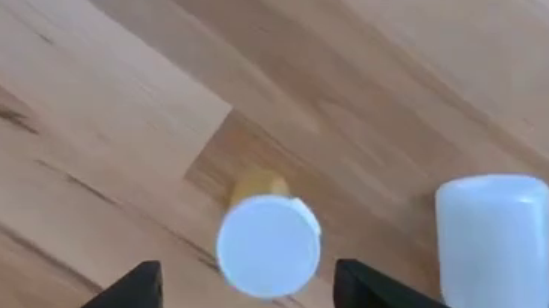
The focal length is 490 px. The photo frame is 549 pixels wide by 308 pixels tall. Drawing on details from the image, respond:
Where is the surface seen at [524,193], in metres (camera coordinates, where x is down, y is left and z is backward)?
(0.013, -0.078, -0.163)

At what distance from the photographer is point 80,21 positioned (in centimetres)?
17.0

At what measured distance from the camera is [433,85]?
0.593 feet

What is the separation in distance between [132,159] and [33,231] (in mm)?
50

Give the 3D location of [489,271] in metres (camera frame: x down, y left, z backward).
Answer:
(0.038, -0.069, -0.164)

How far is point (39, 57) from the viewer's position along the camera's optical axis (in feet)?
0.560

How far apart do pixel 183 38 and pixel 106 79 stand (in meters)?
0.032

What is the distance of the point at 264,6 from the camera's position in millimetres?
174

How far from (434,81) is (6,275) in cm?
17.8

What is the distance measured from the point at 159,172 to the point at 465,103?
112 millimetres

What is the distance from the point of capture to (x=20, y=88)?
172mm

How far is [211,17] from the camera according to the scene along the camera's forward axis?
0.173 meters

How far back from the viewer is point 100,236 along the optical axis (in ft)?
0.592

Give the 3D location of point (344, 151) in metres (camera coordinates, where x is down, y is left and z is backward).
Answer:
(0.000, -0.025, -0.182)

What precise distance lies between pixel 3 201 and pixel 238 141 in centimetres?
9.5

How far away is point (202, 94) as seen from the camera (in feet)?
0.578

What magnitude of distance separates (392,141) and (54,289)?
0.467 feet

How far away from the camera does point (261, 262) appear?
11.4 centimetres
